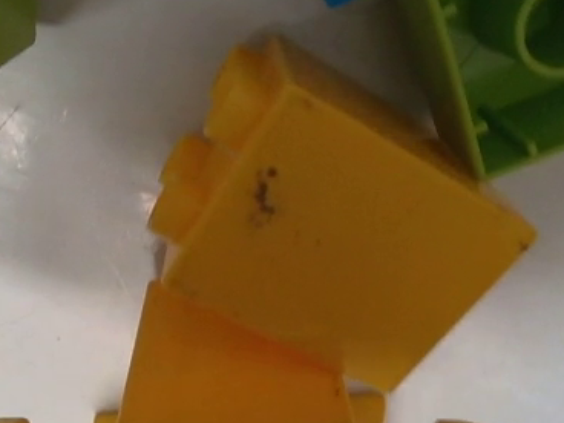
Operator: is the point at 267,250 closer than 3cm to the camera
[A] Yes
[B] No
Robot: B
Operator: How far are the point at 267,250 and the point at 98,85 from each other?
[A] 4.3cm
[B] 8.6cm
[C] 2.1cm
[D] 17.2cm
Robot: A
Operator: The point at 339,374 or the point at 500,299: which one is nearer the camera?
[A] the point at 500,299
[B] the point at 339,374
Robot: B
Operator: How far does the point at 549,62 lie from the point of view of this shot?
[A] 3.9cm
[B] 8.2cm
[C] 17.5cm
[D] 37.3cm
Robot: B
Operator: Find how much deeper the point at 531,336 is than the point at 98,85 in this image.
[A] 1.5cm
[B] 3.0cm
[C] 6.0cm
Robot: B
